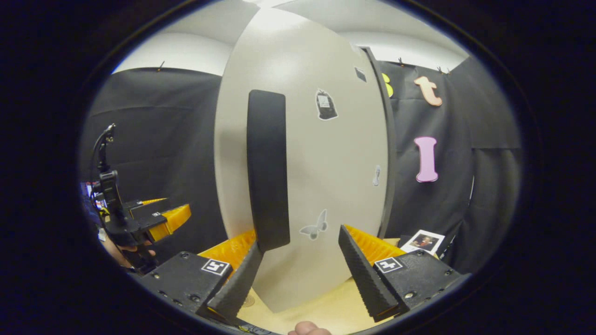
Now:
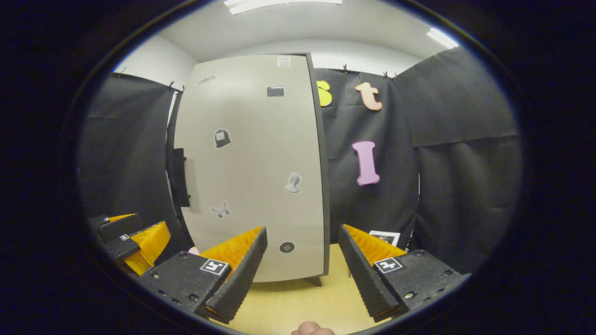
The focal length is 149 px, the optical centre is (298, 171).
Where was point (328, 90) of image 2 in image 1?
[388, 82]
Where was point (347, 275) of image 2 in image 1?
hidden
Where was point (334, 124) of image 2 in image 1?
[397, 117]
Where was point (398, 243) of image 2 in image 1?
[440, 246]
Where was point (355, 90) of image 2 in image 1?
[414, 84]
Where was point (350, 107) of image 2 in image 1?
[412, 100]
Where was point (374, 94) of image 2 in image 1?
[433, 89]
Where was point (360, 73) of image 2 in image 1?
[416, 67]
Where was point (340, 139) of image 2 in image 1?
[402, 133]
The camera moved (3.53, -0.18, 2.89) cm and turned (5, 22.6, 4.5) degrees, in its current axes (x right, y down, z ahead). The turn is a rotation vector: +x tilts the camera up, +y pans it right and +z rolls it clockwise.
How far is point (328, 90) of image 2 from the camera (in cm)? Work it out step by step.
Match in image 1: (388, 82)
Lens distortion: too large to triangulate
Depth ≈ 81.9 cm
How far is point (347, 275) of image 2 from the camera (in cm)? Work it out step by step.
Match in image 1: hidden, so can't triangulate
Depth ≈ 42.7 cm
